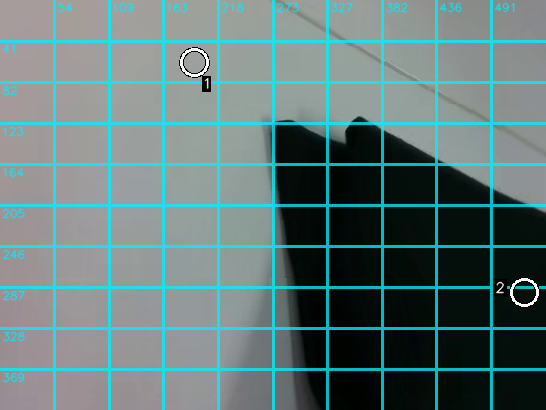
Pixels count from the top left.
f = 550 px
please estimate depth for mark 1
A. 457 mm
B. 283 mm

B

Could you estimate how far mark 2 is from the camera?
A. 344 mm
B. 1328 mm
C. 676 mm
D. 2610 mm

A

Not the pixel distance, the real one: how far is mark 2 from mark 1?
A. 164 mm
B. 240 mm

B

